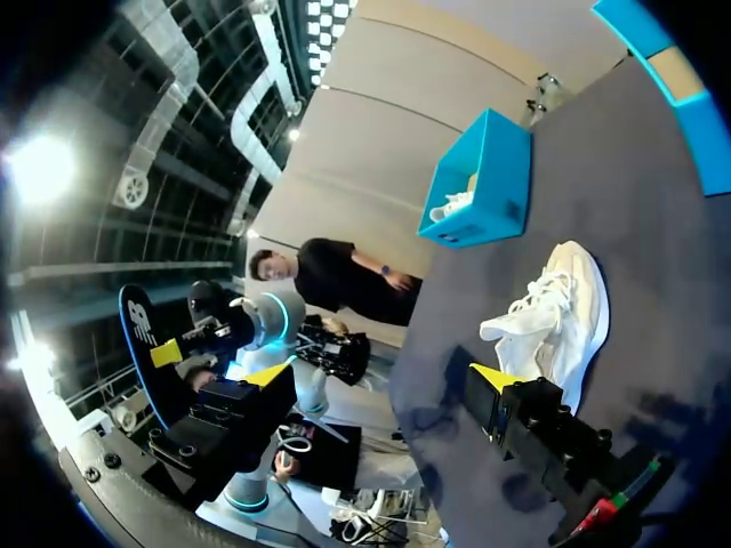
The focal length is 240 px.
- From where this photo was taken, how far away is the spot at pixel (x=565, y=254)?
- About 25.4 cm
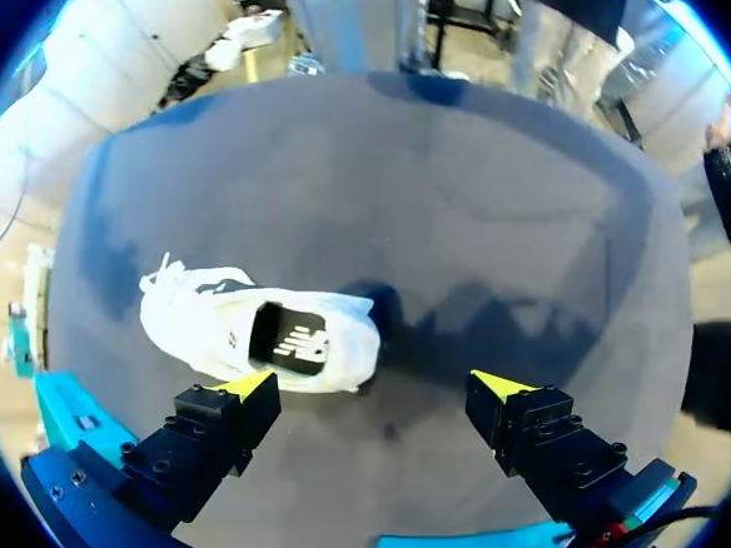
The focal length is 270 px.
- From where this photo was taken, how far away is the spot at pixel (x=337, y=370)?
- About 17.2 cm
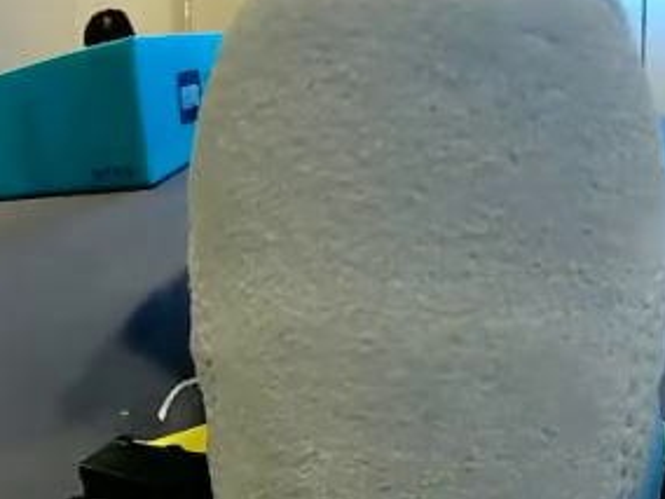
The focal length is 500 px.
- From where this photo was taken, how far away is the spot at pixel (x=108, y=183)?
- About 45.8 cm
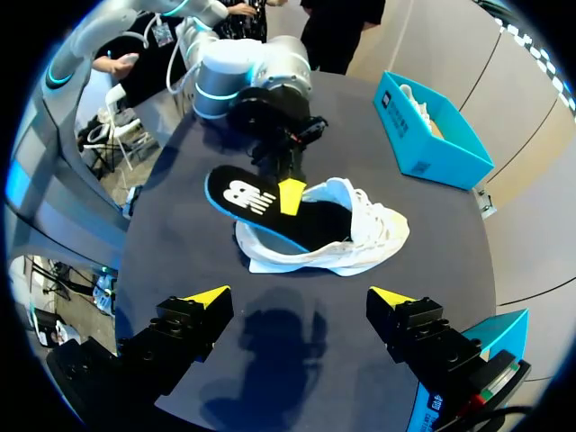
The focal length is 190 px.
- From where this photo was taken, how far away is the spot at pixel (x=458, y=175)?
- About 37.9 cm
